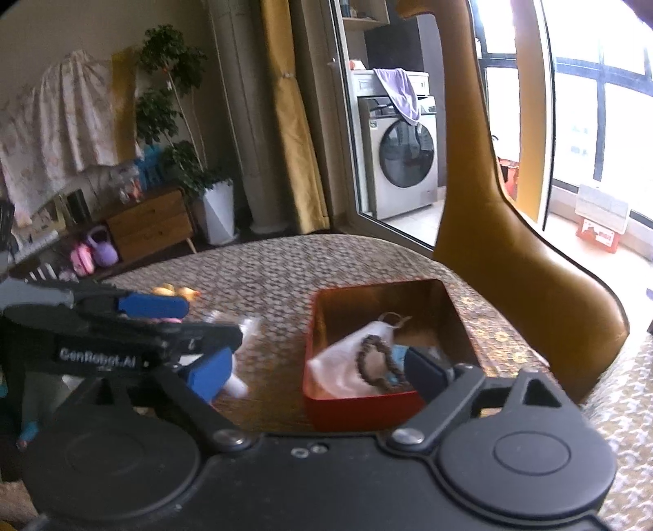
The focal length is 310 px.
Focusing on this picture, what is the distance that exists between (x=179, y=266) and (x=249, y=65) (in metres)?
1.344

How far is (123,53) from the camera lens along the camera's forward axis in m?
1.182

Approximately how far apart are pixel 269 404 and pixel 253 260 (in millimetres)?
365

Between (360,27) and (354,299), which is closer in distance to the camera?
(354,299)

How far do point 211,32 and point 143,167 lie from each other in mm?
974

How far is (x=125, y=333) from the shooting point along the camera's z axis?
0.395ft

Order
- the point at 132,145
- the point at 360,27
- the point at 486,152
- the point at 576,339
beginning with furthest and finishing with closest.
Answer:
the point at 360,27 → the point at 132,145 → the point at 486,152 → the point at 576,339

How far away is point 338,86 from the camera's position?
4.401 feet

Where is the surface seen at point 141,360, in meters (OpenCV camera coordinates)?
(-0.085, 0.039, 0.122)

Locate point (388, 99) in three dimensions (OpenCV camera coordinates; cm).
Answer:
(40.3, -107.2, 155.4)

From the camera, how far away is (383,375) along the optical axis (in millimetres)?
315

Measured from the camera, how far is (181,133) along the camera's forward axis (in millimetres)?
1582

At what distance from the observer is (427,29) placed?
1.489 m

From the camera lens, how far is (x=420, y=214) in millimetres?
2009

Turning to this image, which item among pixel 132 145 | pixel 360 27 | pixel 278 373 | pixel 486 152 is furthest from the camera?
pixel 360 27

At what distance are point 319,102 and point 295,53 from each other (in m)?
0.332

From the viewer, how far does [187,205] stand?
1.644 m

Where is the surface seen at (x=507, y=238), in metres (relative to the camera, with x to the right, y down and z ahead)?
(0.440, -0.094, 0.614)

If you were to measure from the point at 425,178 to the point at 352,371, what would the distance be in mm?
1945

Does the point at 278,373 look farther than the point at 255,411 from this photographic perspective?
Yes

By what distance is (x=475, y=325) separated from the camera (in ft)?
1.256

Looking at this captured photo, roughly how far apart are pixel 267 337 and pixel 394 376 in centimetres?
20.0

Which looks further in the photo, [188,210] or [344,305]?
[188,210]
